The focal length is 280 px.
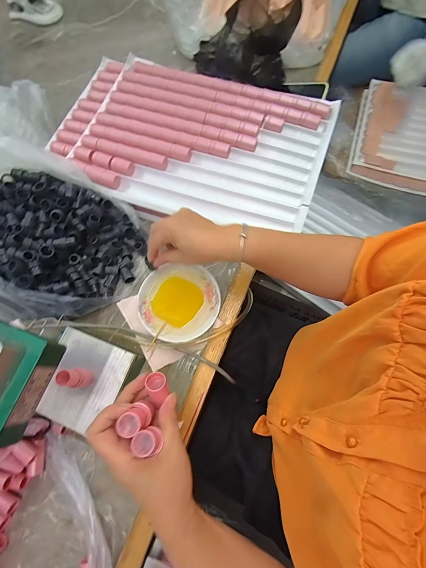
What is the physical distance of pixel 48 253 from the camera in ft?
1.47

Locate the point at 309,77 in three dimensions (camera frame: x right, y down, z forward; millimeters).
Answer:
(225, -480, 640)

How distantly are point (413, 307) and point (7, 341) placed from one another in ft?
1.14

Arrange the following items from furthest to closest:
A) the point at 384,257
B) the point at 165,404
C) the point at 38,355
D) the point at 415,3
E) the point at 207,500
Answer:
the point at 415,3 → the point at 207,500 → the point at 384,257 → the point at 165,404 → the point at 38,355

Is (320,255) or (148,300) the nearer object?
(320,255)

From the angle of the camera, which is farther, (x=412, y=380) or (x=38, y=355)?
(x=38, y=355)

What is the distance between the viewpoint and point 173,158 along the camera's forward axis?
0.50m

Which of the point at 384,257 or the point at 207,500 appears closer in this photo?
the point at 384,257

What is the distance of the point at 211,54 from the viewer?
22.44 inches

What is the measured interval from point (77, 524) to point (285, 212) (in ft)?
1.79

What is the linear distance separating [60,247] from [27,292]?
8.8 cm

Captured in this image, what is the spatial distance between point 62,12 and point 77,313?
0.89 metres

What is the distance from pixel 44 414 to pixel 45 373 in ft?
0.60

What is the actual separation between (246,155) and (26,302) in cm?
44.7

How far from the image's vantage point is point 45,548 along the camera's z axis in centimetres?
37.6

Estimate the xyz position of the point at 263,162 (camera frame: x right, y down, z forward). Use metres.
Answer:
(0.092, -0.218, 0.495)

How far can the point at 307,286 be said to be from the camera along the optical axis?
1.277 feet

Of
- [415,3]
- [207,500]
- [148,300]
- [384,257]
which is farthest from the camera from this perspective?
[415,3]

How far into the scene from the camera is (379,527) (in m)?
0.19

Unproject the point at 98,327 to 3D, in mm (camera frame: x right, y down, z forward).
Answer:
(-185, 71, 445)

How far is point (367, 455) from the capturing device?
221 mm

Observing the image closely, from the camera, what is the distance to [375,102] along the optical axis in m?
0.77

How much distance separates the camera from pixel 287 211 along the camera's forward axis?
0.46 m
